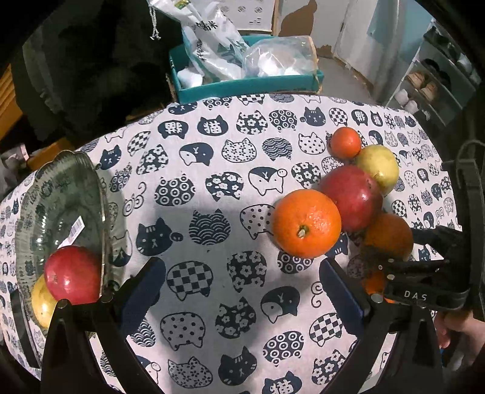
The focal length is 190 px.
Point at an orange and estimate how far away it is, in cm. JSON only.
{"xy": [307, 223], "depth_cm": 13.8}
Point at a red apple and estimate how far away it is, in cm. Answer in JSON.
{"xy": [351, 188], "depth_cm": 15.4}
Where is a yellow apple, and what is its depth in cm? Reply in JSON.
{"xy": [376, 160], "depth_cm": 17.3}
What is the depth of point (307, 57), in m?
0.31
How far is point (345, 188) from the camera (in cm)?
15.7
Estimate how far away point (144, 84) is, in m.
0.40
